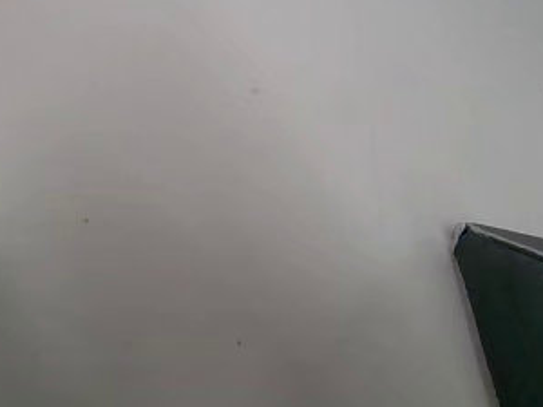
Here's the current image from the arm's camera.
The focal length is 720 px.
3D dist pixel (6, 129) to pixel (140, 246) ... 3 cm
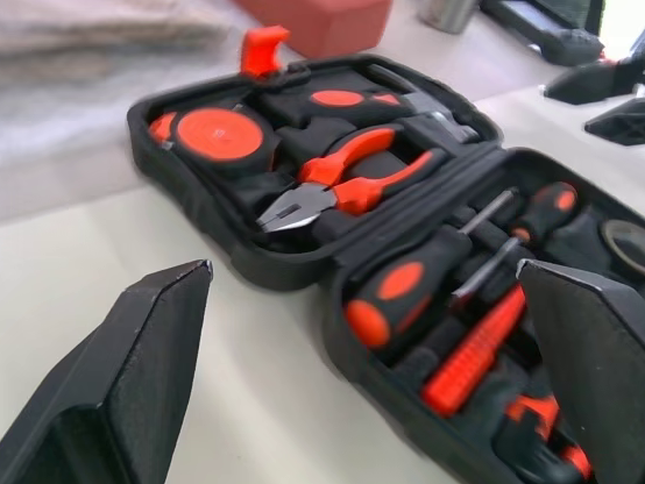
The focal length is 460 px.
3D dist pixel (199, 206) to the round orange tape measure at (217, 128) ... 5 cm
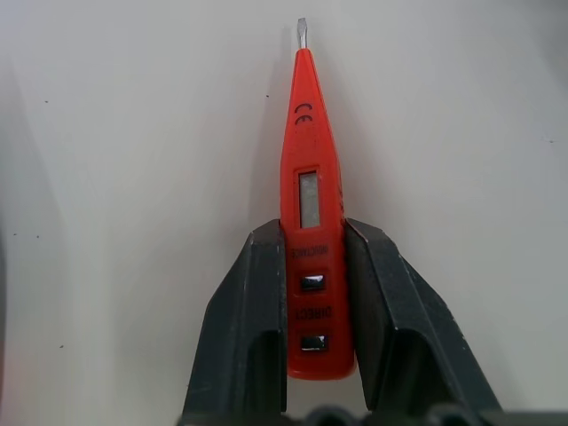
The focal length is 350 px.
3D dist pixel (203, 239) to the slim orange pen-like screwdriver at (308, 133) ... 4 cm
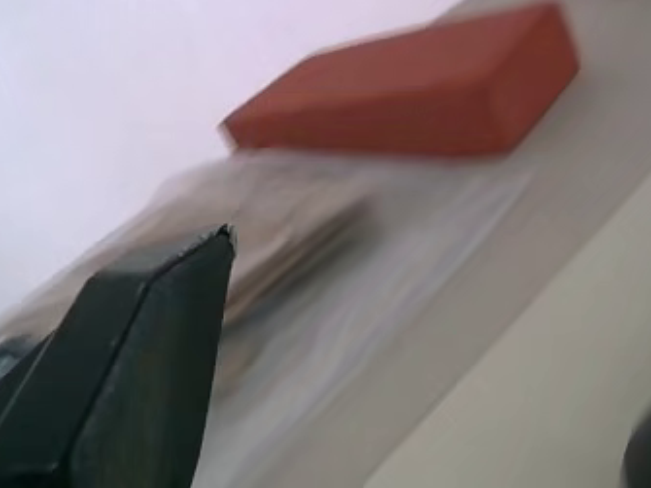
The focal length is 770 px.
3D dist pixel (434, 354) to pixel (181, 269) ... 21 cm
